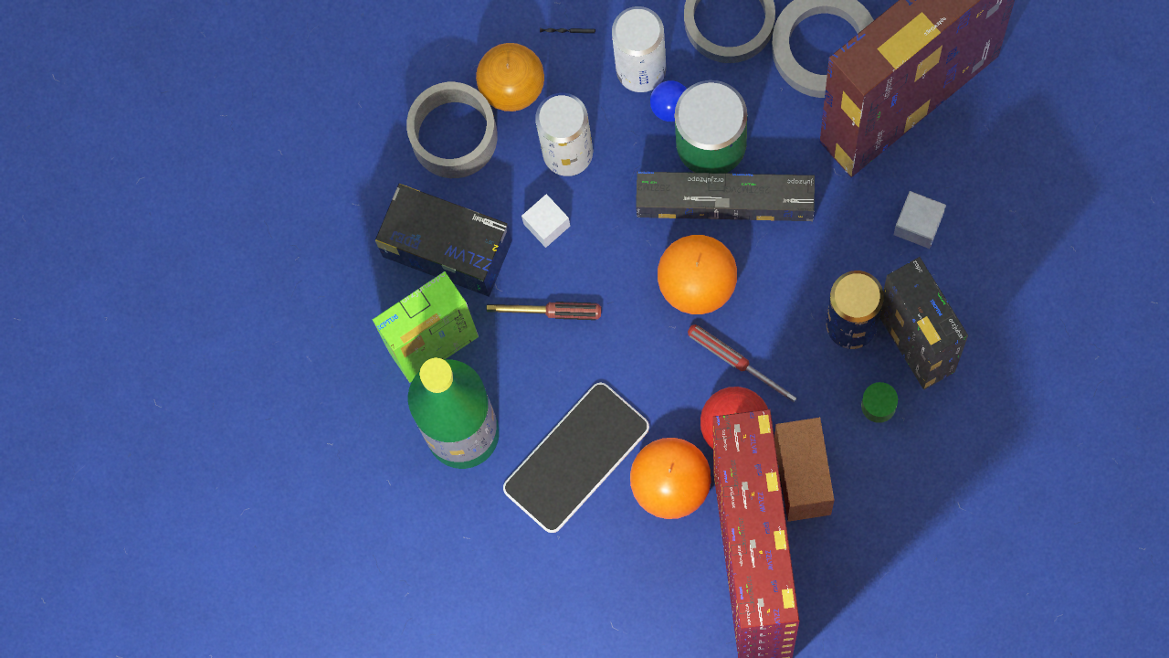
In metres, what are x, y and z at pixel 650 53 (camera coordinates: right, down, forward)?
(0.067, -0.280, 3.084)

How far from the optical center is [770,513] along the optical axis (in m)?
2.782

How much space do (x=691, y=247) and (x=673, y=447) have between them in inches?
8.17

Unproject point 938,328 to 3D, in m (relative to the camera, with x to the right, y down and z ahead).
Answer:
(0.345, 0.000, 2.958)

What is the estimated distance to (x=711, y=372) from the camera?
10.302ft

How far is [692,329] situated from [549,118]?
0.268 m

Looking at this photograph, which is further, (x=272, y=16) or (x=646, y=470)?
(x=272, y=16)

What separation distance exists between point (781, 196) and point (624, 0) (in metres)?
0.285

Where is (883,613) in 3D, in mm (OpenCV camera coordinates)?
(303, 288, 3078)

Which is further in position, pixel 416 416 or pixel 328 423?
pixel 328 423

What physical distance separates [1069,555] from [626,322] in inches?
20.18

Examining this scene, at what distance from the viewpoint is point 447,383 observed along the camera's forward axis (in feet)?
9.324

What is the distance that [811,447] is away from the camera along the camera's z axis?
3.024 metres

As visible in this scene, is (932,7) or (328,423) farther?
(328,423)

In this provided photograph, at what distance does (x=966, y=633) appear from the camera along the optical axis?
307.0 cm

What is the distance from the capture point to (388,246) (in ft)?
10.220

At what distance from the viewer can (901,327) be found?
3.050m

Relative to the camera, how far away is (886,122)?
10.076 ft

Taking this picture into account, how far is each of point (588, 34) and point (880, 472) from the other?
561 millimetres

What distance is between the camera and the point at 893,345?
123.53 inches

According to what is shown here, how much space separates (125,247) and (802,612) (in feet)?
2.645
